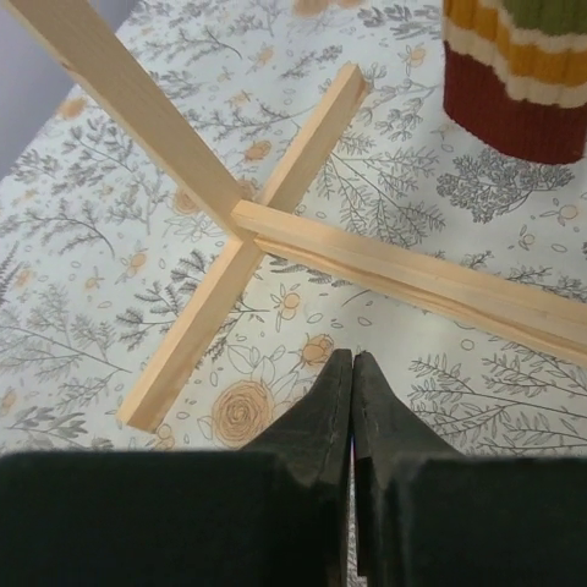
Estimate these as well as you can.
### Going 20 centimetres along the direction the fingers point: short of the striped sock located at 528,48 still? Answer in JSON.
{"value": false}

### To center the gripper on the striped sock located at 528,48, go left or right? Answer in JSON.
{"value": "right"}

